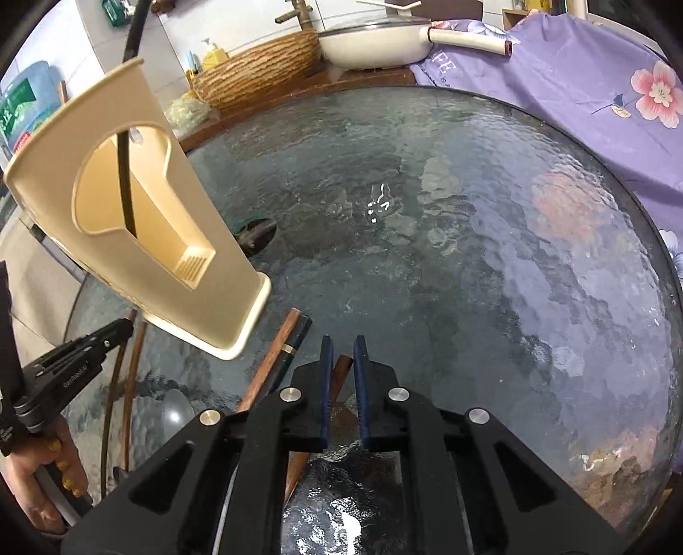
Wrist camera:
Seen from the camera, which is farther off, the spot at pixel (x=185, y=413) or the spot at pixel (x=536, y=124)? spot at pixel (x=536, y=124)
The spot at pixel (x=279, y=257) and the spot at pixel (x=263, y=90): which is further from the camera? spot at pixel (x=263, y=90)
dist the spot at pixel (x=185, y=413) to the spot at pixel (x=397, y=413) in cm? 13.7
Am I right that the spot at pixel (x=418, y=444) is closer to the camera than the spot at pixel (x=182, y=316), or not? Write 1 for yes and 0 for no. 1
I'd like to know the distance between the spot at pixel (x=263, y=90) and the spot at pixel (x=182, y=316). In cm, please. 64.1
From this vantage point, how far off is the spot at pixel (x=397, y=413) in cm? 7.0
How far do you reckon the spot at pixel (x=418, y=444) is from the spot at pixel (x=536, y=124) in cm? 37.4
